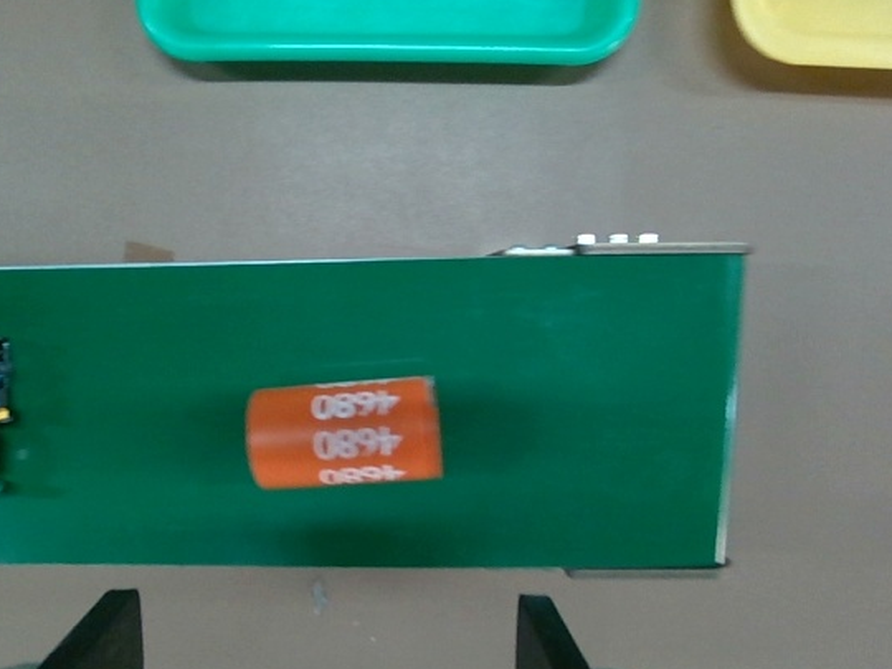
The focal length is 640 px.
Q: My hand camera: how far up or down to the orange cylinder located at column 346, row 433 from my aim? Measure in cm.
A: 2.4 cm up.
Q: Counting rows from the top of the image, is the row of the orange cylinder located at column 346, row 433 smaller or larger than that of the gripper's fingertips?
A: Smaller.
